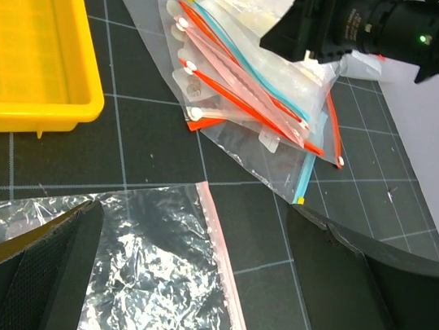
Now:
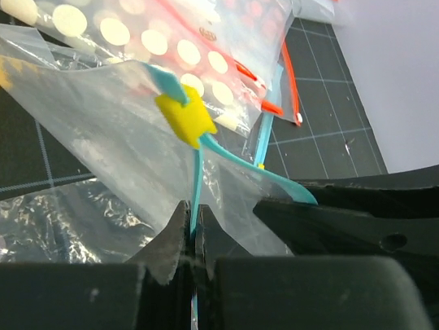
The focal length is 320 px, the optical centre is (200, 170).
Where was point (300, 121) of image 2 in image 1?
[341, 164]
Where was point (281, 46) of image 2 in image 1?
[326, 96]
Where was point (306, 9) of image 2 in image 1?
[352, 68]
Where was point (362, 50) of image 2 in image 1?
[410, 106]
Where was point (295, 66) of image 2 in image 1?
[339, 115]
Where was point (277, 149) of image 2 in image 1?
[318, 187]
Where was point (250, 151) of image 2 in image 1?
[292, 185]
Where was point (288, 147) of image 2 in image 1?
[328, 187]
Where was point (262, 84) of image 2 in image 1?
[305, 125]
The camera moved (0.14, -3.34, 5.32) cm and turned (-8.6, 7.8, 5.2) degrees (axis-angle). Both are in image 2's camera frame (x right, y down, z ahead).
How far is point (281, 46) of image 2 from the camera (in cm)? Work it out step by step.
In image 1: (326, 96)
Lens distortion: small
Without the rotation = (326, 96) rotated by (8.6, -7.8, -5.2) degrees = (273, 38)
Parallax in x = 273 - 281 = -8 px, too small to triangulate
Depth by eye ≈ 53.2 cm
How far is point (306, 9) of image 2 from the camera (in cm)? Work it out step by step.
In image 1: (352, 68)
Lens distortion: small
Without the rotation = (352, 68) rotated by (8.6, -7.8, -5.2) degrees = (297, 7)
Parallax in x = 297 - 306 = -9 px, too small to triangulate
Depth by eye ≈ 60.2 cm
